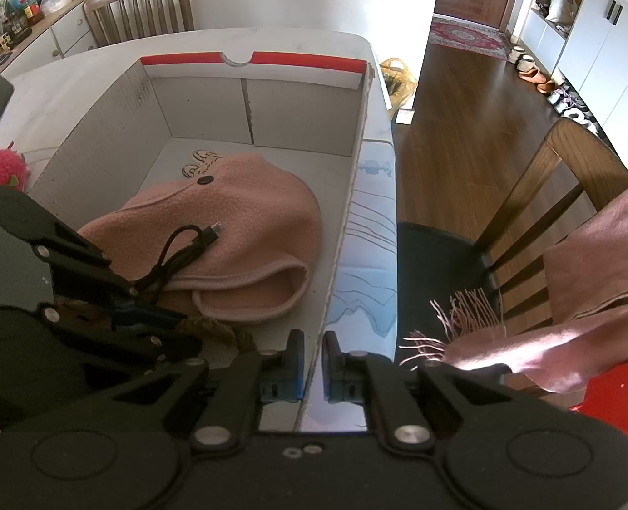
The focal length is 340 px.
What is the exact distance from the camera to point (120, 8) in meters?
0.854

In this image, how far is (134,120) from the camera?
0.265 meters

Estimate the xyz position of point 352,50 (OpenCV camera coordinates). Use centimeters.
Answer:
(5.5, -29.9, 42.9)

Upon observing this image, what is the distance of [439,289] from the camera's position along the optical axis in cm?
59.2

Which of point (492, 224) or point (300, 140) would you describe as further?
point (492, 224)

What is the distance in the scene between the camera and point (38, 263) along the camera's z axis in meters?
0.114

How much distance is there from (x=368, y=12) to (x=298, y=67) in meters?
1.050

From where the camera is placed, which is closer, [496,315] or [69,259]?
[69,259]

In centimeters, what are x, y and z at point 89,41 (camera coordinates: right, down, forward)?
(-86.8, -83.0, 89.5)

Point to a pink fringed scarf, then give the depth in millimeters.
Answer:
(594,275), 320 millimeters

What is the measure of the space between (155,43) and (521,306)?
806mm

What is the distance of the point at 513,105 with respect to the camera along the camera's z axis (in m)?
1.596

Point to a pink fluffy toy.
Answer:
(0,169)

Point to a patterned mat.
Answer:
(373, 243)

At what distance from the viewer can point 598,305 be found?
298 millimetres

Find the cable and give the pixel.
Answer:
(180, 243)

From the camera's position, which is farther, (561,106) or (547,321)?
(561,106)

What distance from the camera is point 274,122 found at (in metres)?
0.294

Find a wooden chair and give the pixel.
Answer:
[562, 185]

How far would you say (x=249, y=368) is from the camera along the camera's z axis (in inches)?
3.55

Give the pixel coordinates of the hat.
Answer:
(239, 222)

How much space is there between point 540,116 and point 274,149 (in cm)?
200.5

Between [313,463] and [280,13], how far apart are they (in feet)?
4.352
